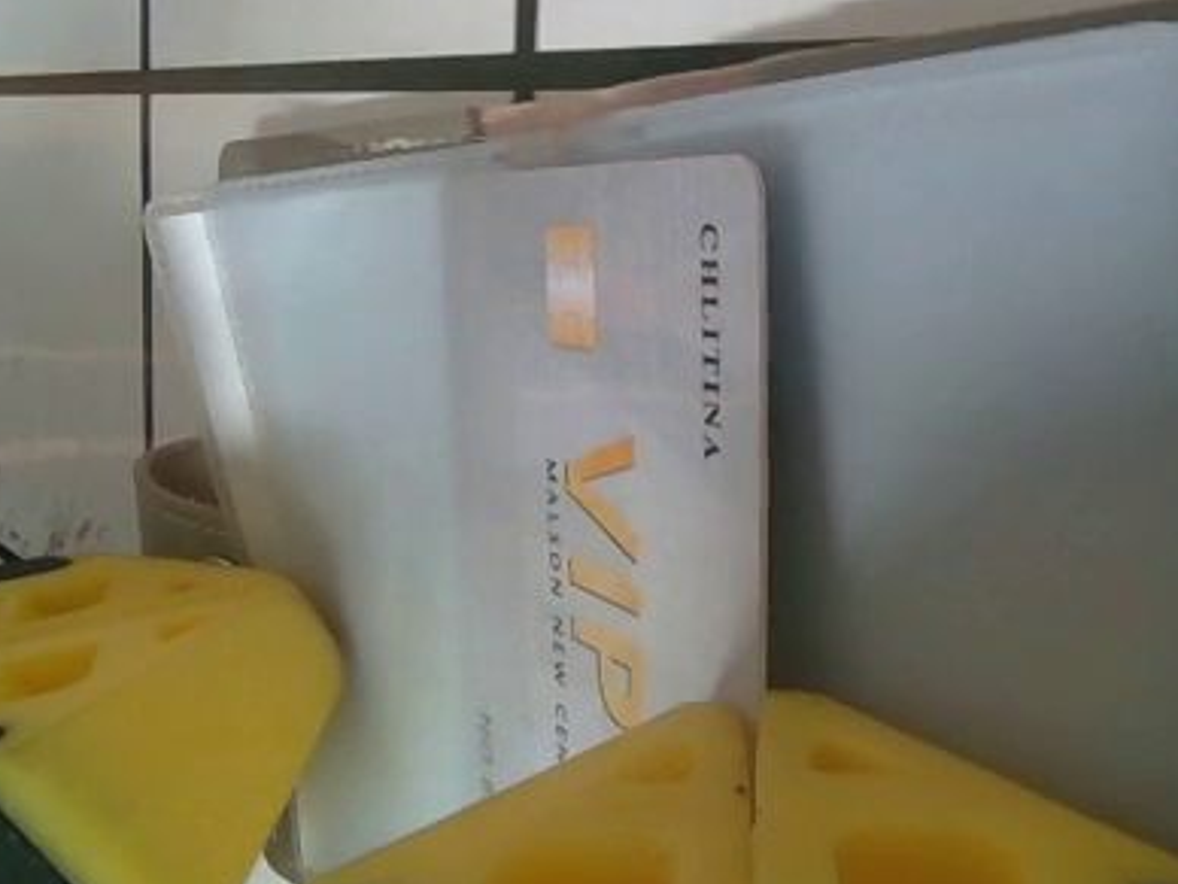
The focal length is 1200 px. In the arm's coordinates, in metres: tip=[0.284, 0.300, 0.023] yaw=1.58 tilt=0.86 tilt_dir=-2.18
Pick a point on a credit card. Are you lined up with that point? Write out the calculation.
Credit card: pixel (602, 284)
Going straight down, the gripper lands at: (851, 727)
Offset right in the image ≈ -0.013 m
Offset up in the image ≈ 0.038 m
Image right, in the arm's axes = (cos(yaw), sin(yaw)) = (cos(1.58), sin(1.58)) = (-0.009, 1.000)
Image up, in the arm's axes = (-sin(yaw), cos(yaw)) = (-1.000, -0.009)
Move = offset right × image right + offset up × image up = -0.013 × (-0.009, 1.000) + 0.038 × (-1.000, -0.009) = (-0.038, -0.013) m
New position = tip + move = (0.284, 0.300) + (-0.038, -0.013) = (0.246, 0.287) m
Distance to move = √((-0.038)² + (-0.013)²) = 0.040 m
Lined up (within 0.02 m)? 0.040 ≥ 0.02, so no
